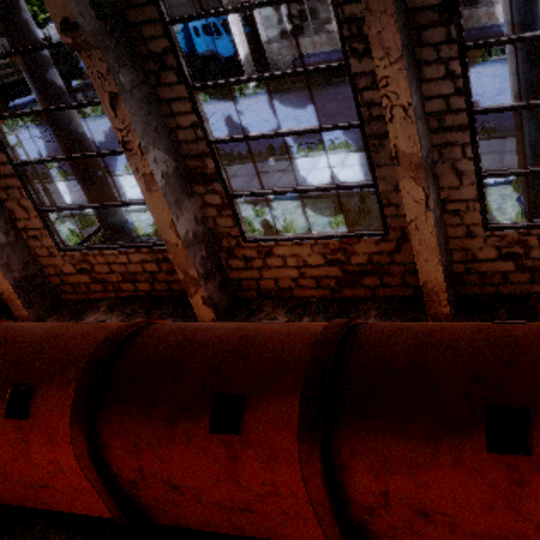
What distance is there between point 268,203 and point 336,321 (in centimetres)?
990

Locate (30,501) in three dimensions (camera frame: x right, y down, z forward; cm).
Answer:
(-314, 307, 881)

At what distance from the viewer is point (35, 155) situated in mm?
28596

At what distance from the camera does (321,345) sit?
6.31 metres

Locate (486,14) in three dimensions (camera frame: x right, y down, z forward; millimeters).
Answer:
(10045, -11946, 23053)

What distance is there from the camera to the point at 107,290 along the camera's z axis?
1308 centimetres

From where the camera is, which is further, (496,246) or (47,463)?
(496,246)

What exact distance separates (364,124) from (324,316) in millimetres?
3757

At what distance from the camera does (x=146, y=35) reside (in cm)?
885

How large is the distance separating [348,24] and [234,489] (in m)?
6.13

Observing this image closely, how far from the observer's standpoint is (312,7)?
33563 mm

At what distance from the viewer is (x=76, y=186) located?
74.4ft

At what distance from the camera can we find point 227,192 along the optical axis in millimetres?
10177

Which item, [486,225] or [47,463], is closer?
[47,463]

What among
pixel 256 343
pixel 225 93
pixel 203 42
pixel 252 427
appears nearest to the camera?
pixel 252 427

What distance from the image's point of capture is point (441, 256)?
27.3 feet

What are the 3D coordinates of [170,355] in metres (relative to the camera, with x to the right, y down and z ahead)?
(-1.12, 0.98, 7.18)

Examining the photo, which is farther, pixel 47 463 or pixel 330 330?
pixel 47 463

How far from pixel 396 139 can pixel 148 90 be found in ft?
14.4

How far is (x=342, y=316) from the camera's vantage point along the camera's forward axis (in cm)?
1017

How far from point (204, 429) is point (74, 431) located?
1783 mm

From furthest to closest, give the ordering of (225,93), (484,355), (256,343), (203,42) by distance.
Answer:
(203,42) > (225,93) > (256,343) > (484,355)

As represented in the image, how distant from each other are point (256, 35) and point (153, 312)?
28223mm
